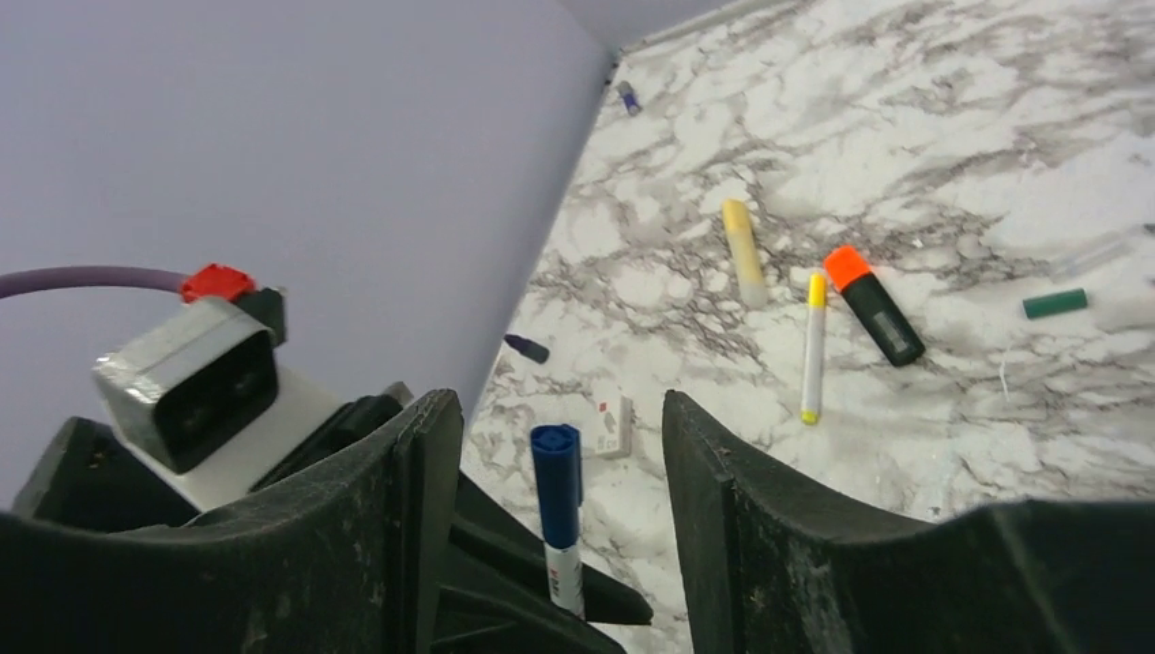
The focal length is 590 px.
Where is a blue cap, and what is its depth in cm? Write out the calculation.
Pixel: (555, 439)
Edges: (537, 487), (581, 485)
Size in pixels = √((581 − 537)² + (487 − 485)²) = 44 px
True size ≈ 1.1 cm
Distance from the camera = focal length × true size / size in pixels = 590 × 1.1 / 44 = 14.8 cm
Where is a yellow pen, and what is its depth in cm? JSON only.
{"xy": [816, 320], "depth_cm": 46.4}
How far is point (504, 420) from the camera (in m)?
0.698
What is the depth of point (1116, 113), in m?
0.383
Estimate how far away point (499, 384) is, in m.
0.732
